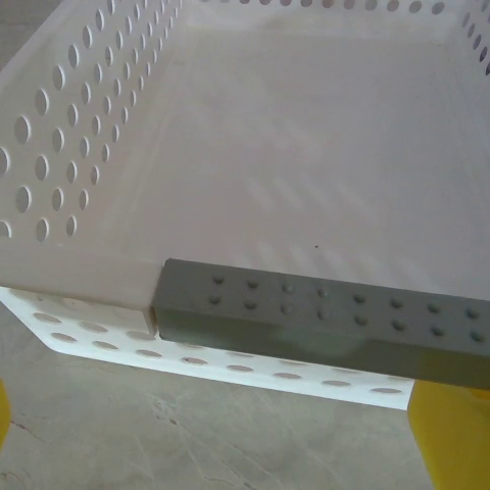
> If this photo were cropped to just its right half, would most of the white basket near (349, 140) survive the crop?
Yes.
> Sharing only one half of the picture, left or right, which half would mostly show the grey bar?
Right.
> Is less or more of the grey bar found on the photo's left half than on its right half?
Less.
